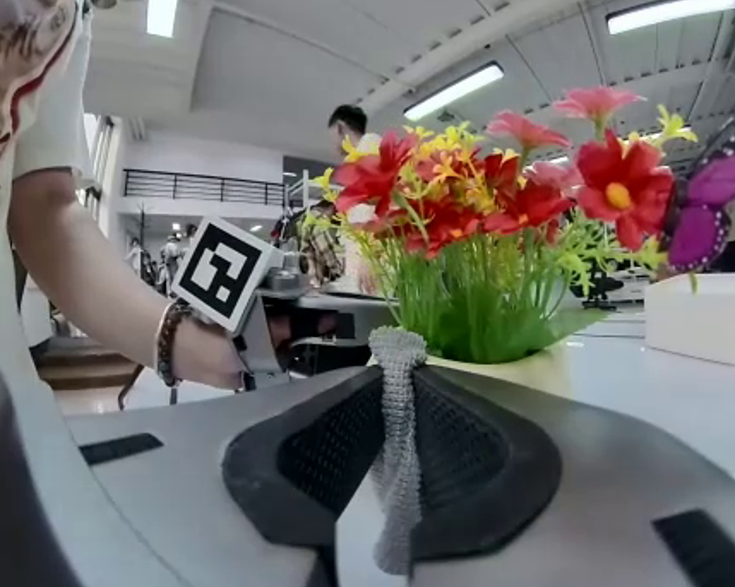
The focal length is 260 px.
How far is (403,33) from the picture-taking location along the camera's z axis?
1566 mm

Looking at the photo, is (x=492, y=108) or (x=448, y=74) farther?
(x=492, y=108)

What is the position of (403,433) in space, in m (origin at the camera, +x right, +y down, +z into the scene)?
(0.015, 0.063, 0.112)

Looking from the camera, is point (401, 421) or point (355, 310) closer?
point (401, 421)

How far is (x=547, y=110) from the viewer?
252.2 centimetres

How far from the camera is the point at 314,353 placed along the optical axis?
0.742ft

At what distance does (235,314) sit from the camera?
0.19 meters

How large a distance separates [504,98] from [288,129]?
3.16 meters

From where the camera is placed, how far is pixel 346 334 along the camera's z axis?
21.6 centimetres

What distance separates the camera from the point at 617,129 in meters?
2.74

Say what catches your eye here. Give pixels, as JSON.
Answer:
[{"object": "grey knitted cloth", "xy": [393, 450]}, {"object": "green stems", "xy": [466, 302]}]

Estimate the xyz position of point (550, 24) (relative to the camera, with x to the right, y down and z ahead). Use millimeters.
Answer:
(1612, -2342, 1169)

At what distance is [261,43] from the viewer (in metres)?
1.62

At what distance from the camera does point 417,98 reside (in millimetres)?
2611

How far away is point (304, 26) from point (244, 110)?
1.63 metres

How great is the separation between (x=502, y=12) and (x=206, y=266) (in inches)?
105.26

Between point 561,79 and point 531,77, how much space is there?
419 mm

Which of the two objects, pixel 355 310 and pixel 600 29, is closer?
pixel 355 310
